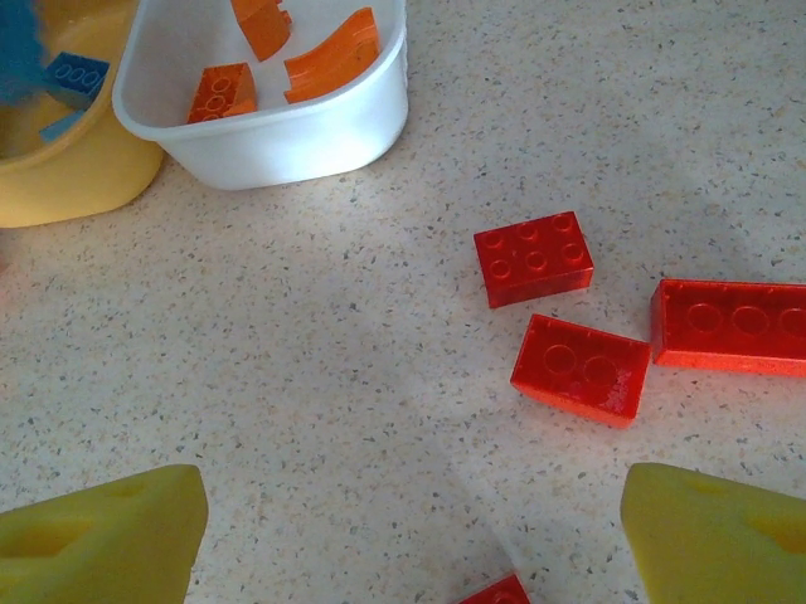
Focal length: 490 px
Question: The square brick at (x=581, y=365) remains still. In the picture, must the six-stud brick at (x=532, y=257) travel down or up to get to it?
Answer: Down.

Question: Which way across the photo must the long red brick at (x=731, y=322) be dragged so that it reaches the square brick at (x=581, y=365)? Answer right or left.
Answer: Left.

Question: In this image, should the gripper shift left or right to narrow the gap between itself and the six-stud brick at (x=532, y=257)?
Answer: Right.

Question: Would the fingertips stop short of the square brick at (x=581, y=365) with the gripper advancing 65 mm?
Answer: Yes.

